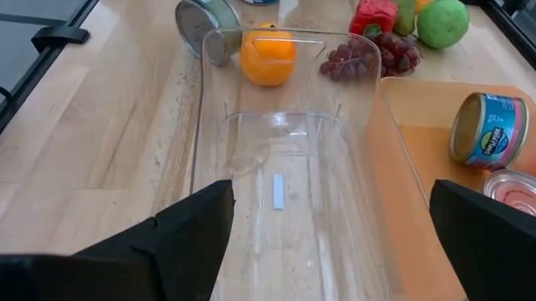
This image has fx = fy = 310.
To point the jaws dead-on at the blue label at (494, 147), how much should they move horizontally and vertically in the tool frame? right 18.0 cm, down 5.9 cm
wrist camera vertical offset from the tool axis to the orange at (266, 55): up 2.0 cm
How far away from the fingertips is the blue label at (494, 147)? 26.4 cm
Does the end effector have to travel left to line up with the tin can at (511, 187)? no
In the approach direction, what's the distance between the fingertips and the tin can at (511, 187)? 16.8 cm
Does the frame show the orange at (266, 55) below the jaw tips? no
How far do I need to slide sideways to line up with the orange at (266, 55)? left 5.1 cm
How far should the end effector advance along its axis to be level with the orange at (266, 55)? 26.5 cm
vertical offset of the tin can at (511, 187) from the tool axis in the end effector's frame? down 9.5 cm
